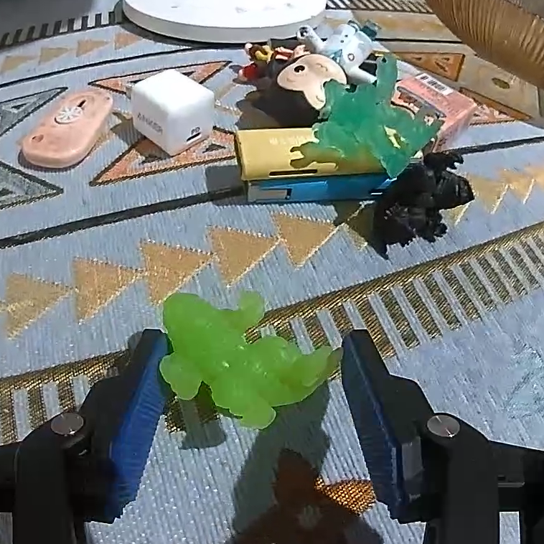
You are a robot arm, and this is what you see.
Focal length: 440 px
For a two-finger grasp, how wide is the white charger cube (centimetres)? Just the number. Answer: 4.0
Which would the camera see as farther away: the bright green translucent toy lizard seen at [255, 377] or the pink oval case? Answer: pink oval case
The white charger cube is how far from the camera (centimetres)? Just the number. Answer: 17.8
